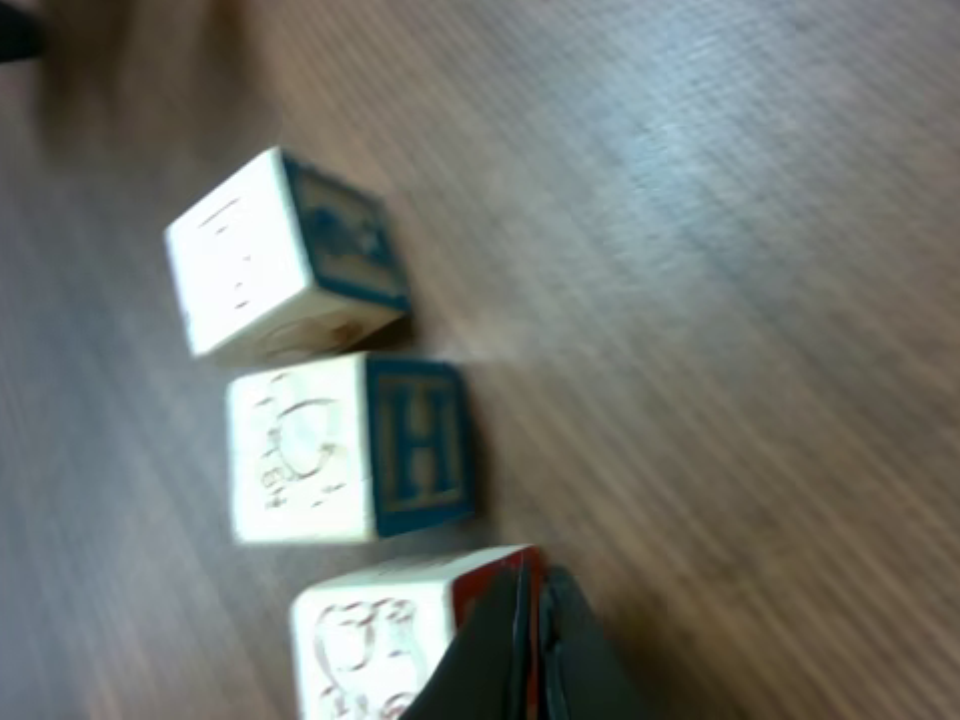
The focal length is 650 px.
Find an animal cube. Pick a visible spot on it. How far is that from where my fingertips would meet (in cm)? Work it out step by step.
Where the fingertips would meet: pixel (531, 595), depth ≈ 9.5 cm
Animal cube: pixel (287, 271), depth ≈ 11.1 cm
Forward = object depth − fingertip depth = 11.1 − 9.5 = 1.6 cm
Right of the fingertips ≈ -4.2 cm
Down from the fingertips ≈ -4.9 cm
Total distance = √(forward² + right² + down²) = √(1.6² + (-4.2)² + (-4.9)²) = 6.6 cm
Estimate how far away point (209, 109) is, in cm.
17.1
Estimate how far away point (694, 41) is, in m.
0.113
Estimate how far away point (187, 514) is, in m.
0.162
